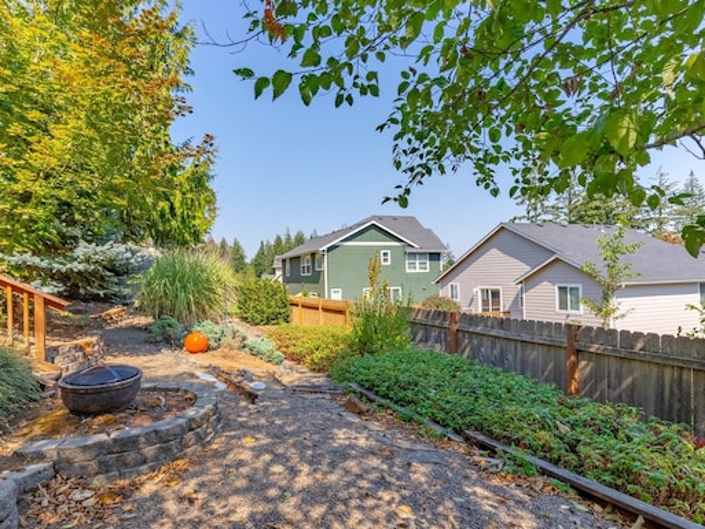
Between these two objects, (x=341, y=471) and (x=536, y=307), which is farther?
(x=536, y=307)

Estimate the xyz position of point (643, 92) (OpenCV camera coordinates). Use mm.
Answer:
(1108, -657, 1667)

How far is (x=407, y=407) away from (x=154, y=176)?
4.81m

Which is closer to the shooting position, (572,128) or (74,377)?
(572,128)

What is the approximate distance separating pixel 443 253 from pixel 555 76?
871 inches

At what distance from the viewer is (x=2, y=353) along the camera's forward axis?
3.33 m

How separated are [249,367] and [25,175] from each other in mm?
3986

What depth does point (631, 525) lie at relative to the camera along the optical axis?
8.35 ft

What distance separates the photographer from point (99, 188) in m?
5.42

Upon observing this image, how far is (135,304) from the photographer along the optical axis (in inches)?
325

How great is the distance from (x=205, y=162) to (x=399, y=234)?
576 inches

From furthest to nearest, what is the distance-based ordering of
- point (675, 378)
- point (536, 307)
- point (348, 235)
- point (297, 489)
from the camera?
point (348, 235)
point (536, 307)
point (675, 378)
point (297, 489)

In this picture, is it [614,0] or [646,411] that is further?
[646,411]

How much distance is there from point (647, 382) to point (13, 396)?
5795mm

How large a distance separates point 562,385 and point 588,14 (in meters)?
4.43

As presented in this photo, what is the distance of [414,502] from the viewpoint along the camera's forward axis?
8.08 ft

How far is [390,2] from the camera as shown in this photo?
4.66 feet

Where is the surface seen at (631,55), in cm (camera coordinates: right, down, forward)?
(149, -112, 234)

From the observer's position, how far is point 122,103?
17.6 ft

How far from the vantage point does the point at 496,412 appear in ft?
13.0

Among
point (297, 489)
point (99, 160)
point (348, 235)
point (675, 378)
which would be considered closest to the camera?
point (297, 489)

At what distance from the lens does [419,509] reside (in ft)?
7.85

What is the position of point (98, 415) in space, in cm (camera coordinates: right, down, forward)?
(-196, 116, 292)
